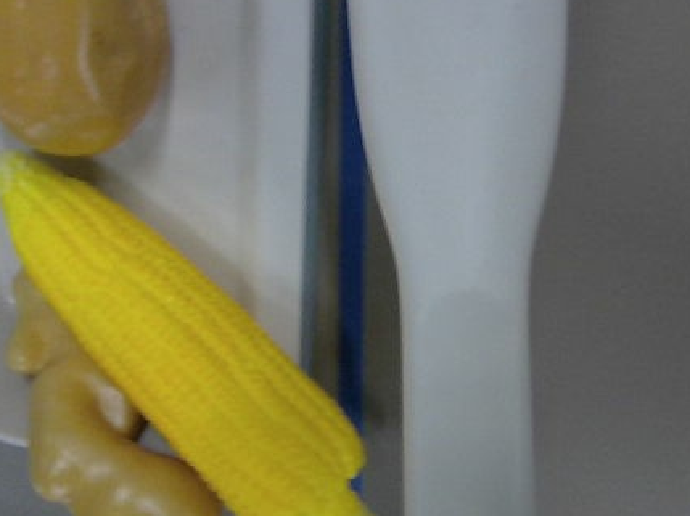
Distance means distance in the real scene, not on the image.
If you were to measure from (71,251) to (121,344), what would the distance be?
0.039 metres

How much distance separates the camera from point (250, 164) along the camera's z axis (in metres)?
0.281

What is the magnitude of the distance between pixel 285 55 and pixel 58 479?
0.548 ft

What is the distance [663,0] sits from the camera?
226mm

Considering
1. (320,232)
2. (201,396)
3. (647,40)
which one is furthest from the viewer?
(320,232)

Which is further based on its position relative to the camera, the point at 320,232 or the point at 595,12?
the point at 320,232

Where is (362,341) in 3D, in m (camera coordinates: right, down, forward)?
(0.007, 0.033, 0.293)

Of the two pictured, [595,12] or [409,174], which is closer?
[409,174]

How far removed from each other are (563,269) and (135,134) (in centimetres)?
17.0

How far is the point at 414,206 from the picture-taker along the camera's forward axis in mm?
126

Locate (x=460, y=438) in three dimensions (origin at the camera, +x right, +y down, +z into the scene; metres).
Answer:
(0.020, 0.031, 0.127)

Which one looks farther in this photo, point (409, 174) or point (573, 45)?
point (573, 45)

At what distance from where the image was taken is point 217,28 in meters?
0.269

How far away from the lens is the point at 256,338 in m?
0.273

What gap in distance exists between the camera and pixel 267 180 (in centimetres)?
27.9

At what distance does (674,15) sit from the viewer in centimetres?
22.6

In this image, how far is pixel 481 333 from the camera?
4.94 inches

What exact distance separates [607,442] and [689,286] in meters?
0.069

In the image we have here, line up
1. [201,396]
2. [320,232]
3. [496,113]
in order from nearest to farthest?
[496,113]
[201,396]
[320,232]

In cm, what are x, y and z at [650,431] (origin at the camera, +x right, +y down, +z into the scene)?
(11.3, 6.5, 27.1)

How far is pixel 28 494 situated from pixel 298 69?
0.244 meters

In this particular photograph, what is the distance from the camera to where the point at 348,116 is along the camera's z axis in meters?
0.268

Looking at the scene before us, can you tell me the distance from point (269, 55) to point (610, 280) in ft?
0.476
